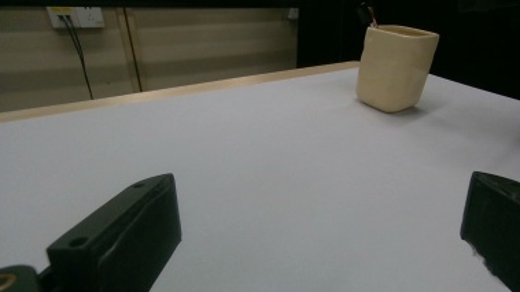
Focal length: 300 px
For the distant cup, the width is 98 mm.
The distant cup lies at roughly 405 mm from the camera.
